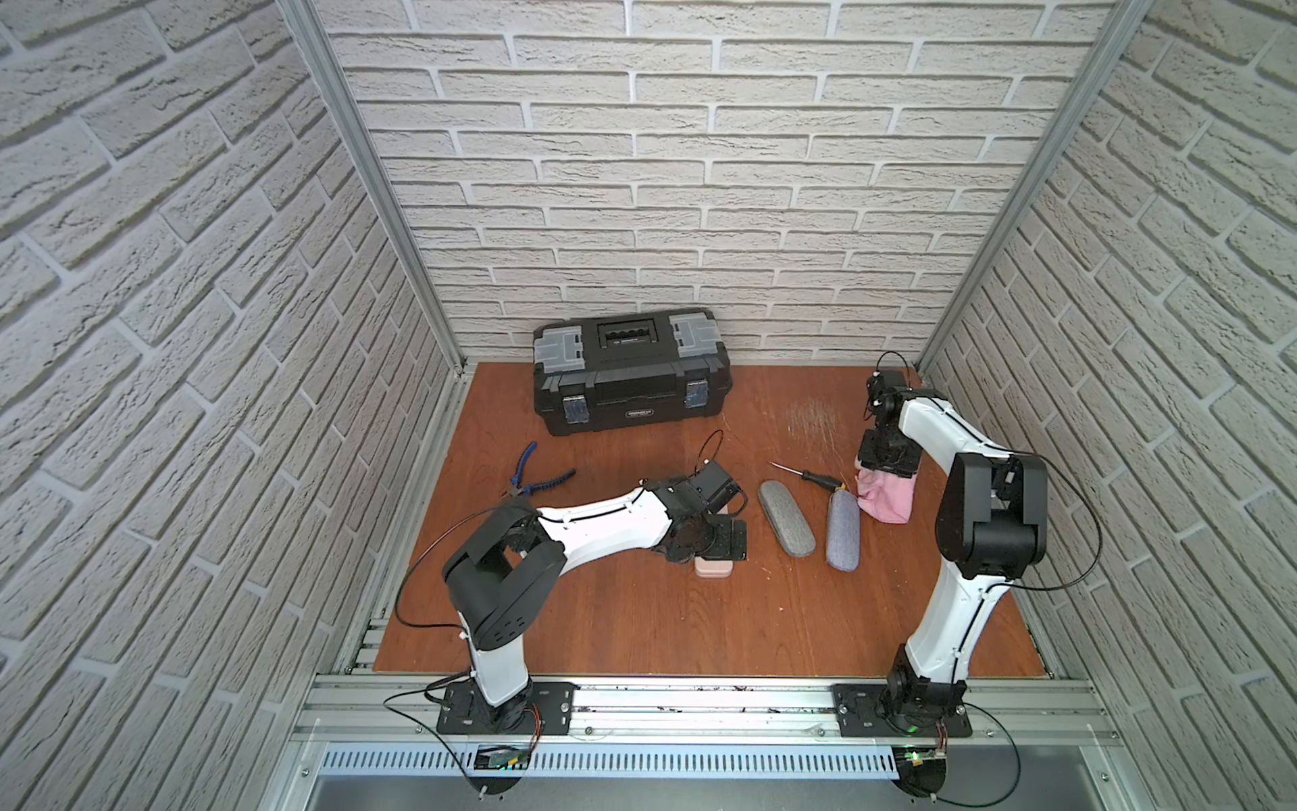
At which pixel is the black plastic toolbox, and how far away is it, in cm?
(627, 370), 97.4 cm
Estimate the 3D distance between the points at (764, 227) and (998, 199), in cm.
44.4
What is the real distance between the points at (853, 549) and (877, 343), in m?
0.570
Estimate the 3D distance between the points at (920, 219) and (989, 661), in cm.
81.5
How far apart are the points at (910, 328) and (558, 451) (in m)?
0.885
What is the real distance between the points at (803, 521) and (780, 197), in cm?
62.2
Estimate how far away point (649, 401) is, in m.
1.015
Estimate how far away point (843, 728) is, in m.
0.740
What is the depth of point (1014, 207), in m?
0.918
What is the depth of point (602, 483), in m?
1.022
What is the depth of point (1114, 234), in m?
0.736
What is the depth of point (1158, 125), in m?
0.670
